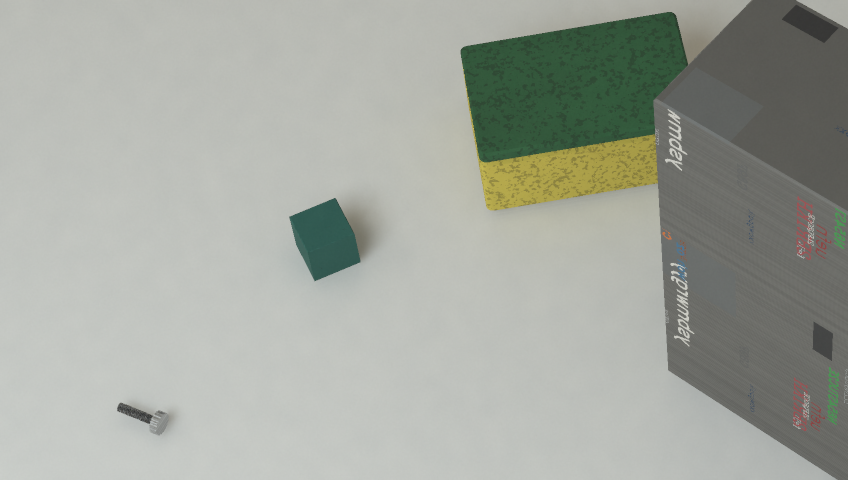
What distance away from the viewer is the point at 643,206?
1081 mm

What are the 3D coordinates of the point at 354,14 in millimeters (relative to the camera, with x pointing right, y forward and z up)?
(-31, 1159, 101)

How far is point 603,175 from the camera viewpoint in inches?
42.32

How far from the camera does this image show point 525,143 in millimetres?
1055

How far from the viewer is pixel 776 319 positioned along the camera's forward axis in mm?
939

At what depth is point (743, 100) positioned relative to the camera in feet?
2.91

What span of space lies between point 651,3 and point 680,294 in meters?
0.21

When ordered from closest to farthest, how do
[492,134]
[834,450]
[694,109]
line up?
1. [694,109]
2. [834,450]
3. [492,134]

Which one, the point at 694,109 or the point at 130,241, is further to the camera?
the point at 130,241

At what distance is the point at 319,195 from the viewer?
1102 millimetres

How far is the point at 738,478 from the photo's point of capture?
100.0 cm

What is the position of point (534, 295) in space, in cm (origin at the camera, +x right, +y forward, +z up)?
(4.5, 106.0, -2.3)

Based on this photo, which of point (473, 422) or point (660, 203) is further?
point (473, 422)

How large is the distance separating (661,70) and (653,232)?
0.07m

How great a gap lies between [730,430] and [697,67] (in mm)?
180

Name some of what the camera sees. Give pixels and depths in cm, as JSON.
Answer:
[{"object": "sponge", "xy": [570, 108], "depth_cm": 106.3}, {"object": "block", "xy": [325, 239], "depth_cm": 106.2}]

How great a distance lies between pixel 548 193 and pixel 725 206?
181 mm

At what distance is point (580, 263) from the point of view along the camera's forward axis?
1067mm
